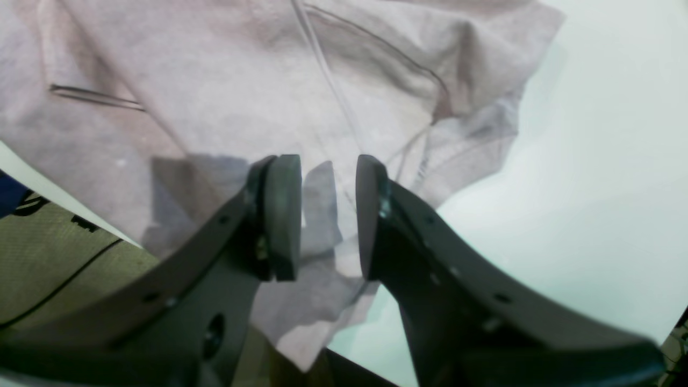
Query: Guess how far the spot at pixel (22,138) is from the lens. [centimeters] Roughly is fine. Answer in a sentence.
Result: The spot at pixel (22,138) is at a depth of 13 cm.
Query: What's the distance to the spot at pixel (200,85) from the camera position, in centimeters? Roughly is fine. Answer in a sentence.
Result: The depth at the spot at pixel (200,85) is 15 cm.
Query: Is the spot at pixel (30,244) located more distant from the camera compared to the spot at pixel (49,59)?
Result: yes
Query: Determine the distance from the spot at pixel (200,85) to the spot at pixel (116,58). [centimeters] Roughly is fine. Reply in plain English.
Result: Straight-line distance, the spot at pixel (200,85) to the spot at pixel (116,58): 4 cm.
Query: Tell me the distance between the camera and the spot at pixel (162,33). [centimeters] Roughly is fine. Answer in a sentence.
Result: The spot at pixel (162,33) lies at roughly 14 cm from the camera.
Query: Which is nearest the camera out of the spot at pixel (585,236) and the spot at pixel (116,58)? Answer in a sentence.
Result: In the depth comparison of the spot at pixel (585,236) and the spot at pixel (116,58), the closer one is the spot at pixel (116,58).
